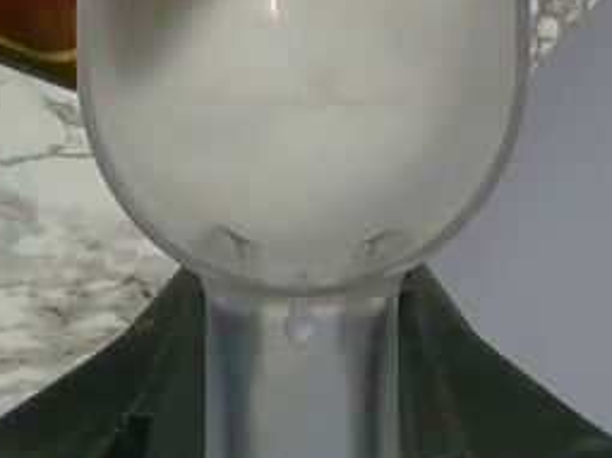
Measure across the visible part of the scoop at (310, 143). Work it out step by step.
True size ≈ 5.3 cm
Opposite edges: (92, 143), (512, 143)
Size in pixels = 512 − 92 = 420 px
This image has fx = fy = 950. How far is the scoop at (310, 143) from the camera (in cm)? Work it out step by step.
Distance = focal length × true size ÷ size in pixels = 950 × 5.3 ÷ 420 = 12.0 cm
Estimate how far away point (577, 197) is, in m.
0.48
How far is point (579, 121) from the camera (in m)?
0.49
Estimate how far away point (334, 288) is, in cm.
11.8
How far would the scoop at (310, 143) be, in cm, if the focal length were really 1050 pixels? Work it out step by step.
Distance = focal length × true size ÷ size in pixels = 1050 × 5.3 ÷ 420 = 13.2 cm
